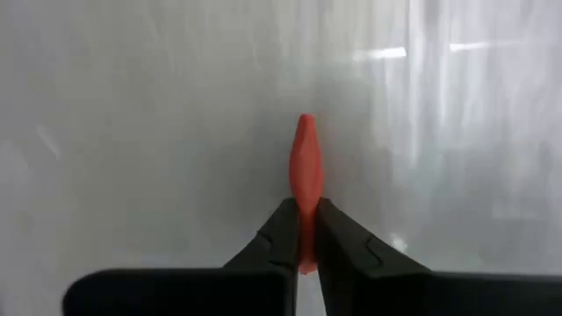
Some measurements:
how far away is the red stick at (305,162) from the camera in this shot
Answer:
3.8 inches
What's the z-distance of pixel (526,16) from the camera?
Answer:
3.5 inches
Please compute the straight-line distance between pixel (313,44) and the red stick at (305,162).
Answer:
1.7 inches
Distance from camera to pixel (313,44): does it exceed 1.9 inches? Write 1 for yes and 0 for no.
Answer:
1
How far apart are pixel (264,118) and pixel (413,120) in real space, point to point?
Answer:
2.1 inches
